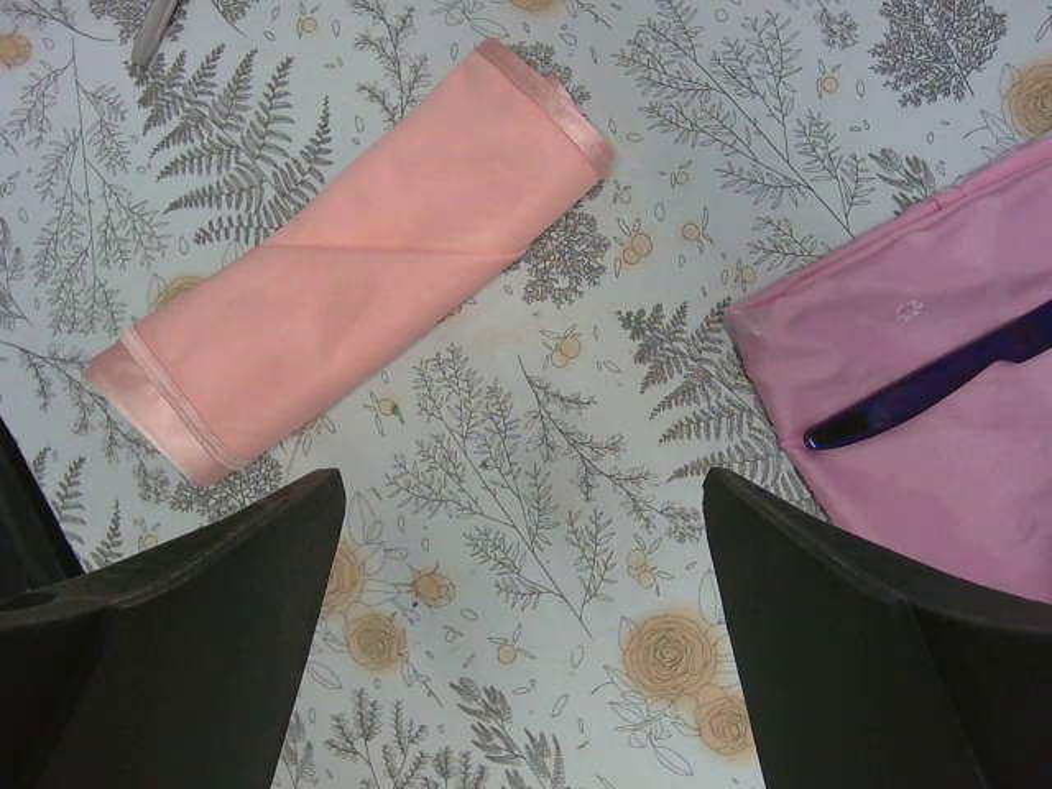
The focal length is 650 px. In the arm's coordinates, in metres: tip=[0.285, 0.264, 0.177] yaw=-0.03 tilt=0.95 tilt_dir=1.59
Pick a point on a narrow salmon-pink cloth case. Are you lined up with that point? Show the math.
Narrow salmon-pink cloth case: at (217, 377)
Going straight down, the gripper lands at: (547, 466)
Offset right in the image: about -0.150 m
Offset up in the image: about 0.041 m
Image right, in the arm's axes = (cos(yaw), sin(yaw)) = (cos(-0.03), sin(-0.03)) = (1.000, -0.030)
Image up, in the arm's axes = (-sin(yaw), cos(yaw)) = (0.030, 1.000)
Move = offset right * image right + offset up * image up = -0.150 * (1.000, -0.030) + 0.041 * (0.030, 1.000) = (-0.149, 0.045) m
Target = tip + move = (0.285, 0.264) + (-0.149, 0.045) = (0.136, 0.309) m
Distance to move = sqrt((-0.149)^2 + 0.045^2) = 0.156 m
Lined up (within 0.02 m)? 0.156 >= 0.02, so no
